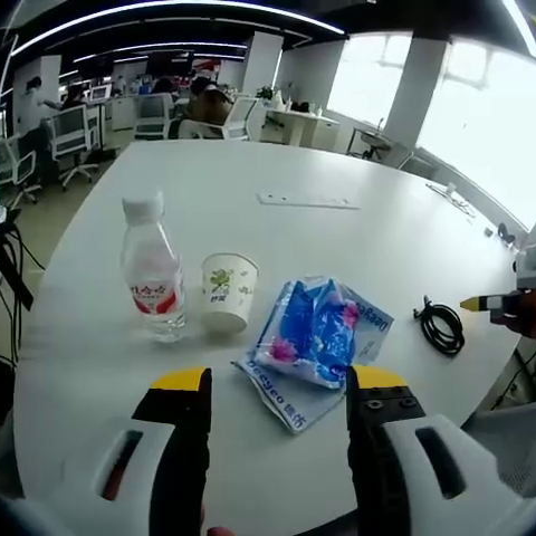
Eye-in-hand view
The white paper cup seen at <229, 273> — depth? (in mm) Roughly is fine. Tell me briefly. The camera is 263 millimetres from the white paper cup seen at <229, 273>.
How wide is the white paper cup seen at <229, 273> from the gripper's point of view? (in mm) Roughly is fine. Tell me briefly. About 57 millimetres, judging by the image.
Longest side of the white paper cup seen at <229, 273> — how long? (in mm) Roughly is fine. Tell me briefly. close to 92 millimetres
